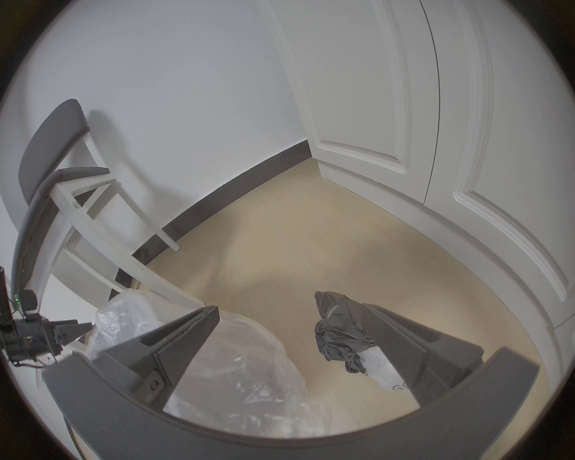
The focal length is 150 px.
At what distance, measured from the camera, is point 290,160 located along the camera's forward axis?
2.331ft

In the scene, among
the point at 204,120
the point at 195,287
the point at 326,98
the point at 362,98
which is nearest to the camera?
the point at 362,98

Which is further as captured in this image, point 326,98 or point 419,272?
point 326,98

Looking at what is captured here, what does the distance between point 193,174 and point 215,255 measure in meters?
0.346

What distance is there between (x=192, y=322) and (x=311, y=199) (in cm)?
49.0

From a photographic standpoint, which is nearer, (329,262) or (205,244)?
(329,262)

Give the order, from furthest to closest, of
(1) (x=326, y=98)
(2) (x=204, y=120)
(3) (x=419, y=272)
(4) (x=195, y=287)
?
(2) (x=204, y=120) > (4) (x=195, y=287) > (1) (x=326, y=98) > (3) (x=419, y=272)

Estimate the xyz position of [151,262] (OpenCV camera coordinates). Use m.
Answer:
(-0.675, 0.162, 0.609)

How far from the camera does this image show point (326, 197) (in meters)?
0.493

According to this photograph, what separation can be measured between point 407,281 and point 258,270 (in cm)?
33.7

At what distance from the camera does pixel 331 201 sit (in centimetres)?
47.1

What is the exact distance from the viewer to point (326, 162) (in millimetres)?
494

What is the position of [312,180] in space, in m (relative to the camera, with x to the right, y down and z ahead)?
(0.098, -0.195, 0.593)

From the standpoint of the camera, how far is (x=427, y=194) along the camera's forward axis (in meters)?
0.223

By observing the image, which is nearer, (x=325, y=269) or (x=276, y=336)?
(x=276, y=336)

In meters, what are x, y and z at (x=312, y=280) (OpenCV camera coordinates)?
(0.054, 0.109, 0.325)

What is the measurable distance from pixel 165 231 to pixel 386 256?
2.709 ft

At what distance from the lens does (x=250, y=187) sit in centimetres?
69.3

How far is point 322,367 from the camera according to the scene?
0.205m

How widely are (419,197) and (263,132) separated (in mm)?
609

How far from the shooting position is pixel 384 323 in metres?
0.066

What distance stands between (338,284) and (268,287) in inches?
6.20

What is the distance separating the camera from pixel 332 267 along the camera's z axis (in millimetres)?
327
